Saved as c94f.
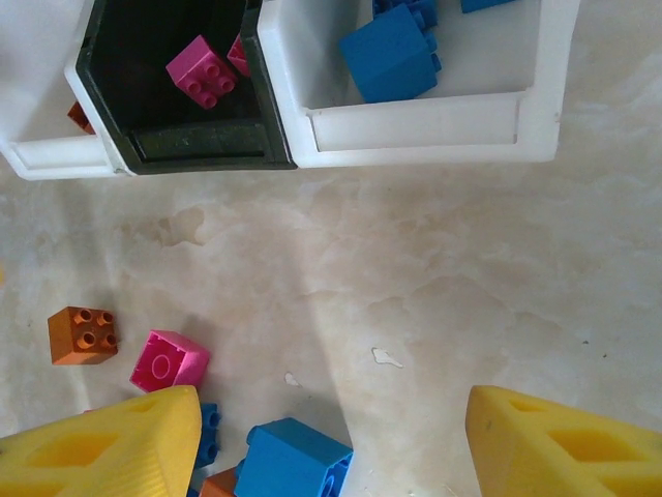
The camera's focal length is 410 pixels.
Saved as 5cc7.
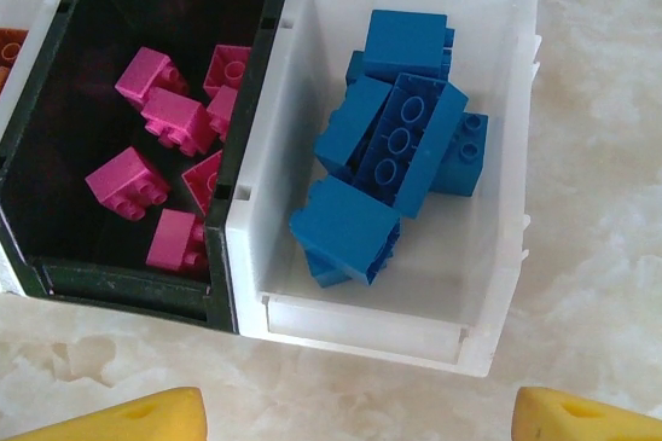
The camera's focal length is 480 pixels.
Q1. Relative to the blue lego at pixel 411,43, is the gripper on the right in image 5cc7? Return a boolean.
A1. False

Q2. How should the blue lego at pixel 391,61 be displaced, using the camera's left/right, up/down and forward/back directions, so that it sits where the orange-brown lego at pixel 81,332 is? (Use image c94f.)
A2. 18.6 cm left, 14.3 cm down, 5.6 cm forward

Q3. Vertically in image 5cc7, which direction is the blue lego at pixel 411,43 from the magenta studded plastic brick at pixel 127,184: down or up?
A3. Up

